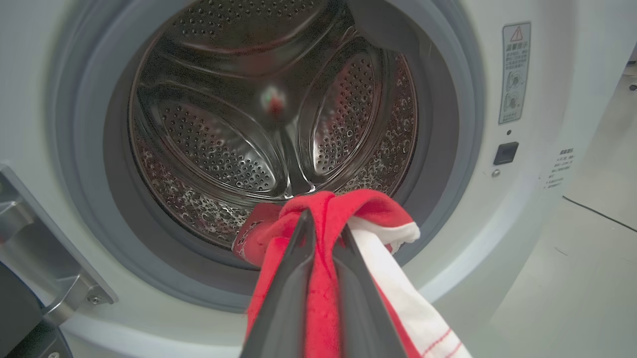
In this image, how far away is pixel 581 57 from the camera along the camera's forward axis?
160 mm

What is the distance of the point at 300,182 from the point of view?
55.6cm

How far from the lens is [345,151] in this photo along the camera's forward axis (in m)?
0.543

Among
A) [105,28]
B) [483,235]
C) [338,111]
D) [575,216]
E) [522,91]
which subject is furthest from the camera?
[575,216]

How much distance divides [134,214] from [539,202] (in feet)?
1.186

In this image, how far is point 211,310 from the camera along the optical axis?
0.232m

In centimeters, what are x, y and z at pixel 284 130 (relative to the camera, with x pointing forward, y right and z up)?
(48.5, -6.6, 12.1)

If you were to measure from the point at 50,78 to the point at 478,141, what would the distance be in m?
0.281

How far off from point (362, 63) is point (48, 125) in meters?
0.450

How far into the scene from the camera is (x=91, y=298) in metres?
0.197

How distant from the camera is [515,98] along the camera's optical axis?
17.6cm

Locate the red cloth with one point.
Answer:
(323, 278)

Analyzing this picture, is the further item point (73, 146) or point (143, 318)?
point (143, 318)

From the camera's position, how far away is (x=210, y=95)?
0.415 metres

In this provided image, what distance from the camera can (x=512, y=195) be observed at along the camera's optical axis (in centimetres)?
22.8

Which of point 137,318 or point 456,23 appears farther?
point 137,318

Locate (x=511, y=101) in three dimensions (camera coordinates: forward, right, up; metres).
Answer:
(0.177, 0.145, 0.067)

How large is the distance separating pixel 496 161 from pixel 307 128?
355mm

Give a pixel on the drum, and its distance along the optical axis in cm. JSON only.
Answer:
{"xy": [224, 125], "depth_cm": 45.2}
